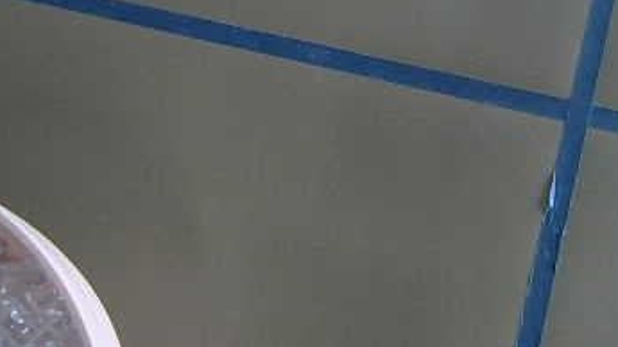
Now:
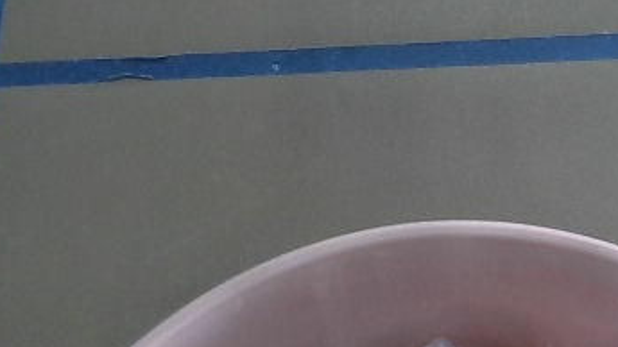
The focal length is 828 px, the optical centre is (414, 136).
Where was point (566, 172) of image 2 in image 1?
[153, 119]
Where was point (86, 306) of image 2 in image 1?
out of view
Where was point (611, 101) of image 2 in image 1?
[205, 74]
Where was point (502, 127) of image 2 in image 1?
[121, 74]
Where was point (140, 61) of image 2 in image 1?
out of view
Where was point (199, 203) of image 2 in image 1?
out of view
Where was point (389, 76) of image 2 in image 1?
[55, 12]
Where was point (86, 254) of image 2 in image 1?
out of view
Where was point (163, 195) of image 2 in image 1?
out of view
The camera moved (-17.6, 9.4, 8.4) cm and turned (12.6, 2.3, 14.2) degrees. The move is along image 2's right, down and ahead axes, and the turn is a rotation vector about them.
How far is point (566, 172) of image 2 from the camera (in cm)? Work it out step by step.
Same point in image 1: (153, 119)
Lens distortion: small
With the camera's turn undone = (153, 119) rotated by (-12.6, -2.3, -14.2) degrees = (135, 375)
Parallax in x = 135 - 566 = -431 px
Pixels from centre = 135 - 414 = -279 px
Depth = (focal length * move right - pixels from centre * move ahead) / parallax = (828 * (-17.6) - (-279) * 8.4) / (-431) = (-14572.8 - (-2343.6)) / (-431) = -12229.2 / (-431) = 28.4 cm
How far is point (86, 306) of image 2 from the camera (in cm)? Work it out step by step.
Same point in image 1: out of view, so can't triangulate
Depth ~ 27.8 cm
